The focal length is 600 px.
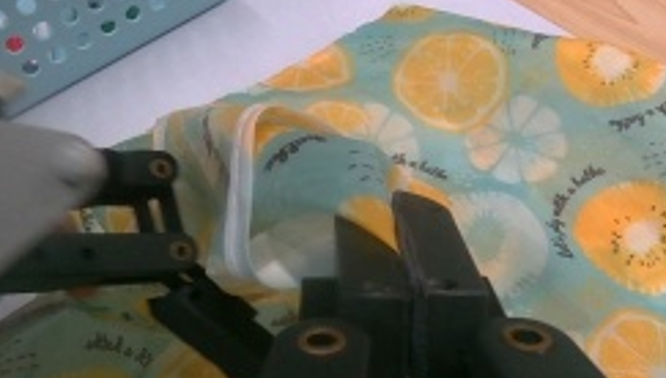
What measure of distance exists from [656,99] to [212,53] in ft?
0.719

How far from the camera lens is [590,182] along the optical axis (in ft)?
0.796

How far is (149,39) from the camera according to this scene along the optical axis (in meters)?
0.336

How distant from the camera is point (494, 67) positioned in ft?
0.887

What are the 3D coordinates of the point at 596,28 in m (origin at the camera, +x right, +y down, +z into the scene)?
(0.146, -0.089, 0.332)

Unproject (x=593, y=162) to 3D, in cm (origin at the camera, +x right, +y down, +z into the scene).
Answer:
(10.7, -1.1, 24.5)

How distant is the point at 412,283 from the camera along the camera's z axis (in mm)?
85

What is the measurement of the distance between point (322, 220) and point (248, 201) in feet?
0.080

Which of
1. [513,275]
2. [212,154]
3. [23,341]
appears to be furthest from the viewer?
[513,275]

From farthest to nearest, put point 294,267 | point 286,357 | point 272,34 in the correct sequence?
1. point 272,34
2. point 294,267
3. point 286,357

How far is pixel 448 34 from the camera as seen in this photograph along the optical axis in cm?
28.3

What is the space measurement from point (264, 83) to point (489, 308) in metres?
0.224

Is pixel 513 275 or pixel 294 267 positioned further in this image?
pixel 513 275

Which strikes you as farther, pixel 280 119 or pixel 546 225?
pixel 546 225

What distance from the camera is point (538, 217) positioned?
238 millimetres

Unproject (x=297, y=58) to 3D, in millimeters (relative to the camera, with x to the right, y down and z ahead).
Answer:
(-19, -69, 319)

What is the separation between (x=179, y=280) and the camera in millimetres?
148

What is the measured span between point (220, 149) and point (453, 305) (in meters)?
0.085

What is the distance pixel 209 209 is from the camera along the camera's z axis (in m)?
0.153

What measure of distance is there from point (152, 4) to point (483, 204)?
20.7 cm

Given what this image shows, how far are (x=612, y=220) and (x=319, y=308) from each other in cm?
18.2

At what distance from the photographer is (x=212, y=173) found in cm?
15.2
